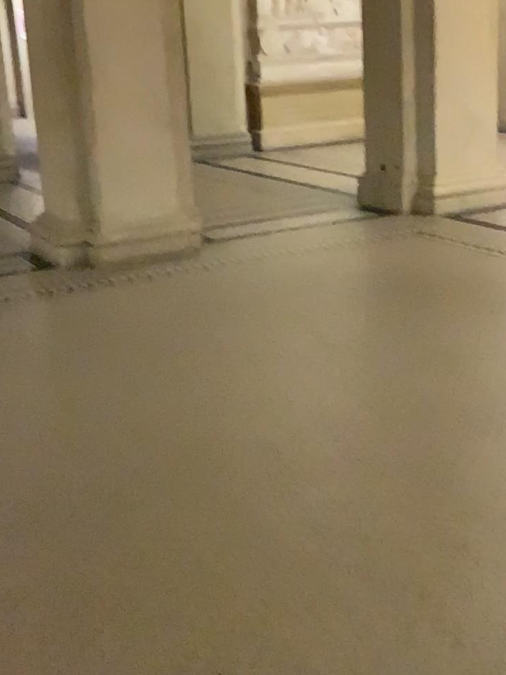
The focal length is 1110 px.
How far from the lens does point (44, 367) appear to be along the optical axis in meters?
4.90

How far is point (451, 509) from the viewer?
3352 millimetres

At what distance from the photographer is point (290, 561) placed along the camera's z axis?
10.1 feet

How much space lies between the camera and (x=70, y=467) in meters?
3.83

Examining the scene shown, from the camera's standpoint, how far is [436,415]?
413cm

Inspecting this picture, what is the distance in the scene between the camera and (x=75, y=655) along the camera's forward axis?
107 inches

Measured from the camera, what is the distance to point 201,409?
169 inches

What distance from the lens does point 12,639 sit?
9.20 feet
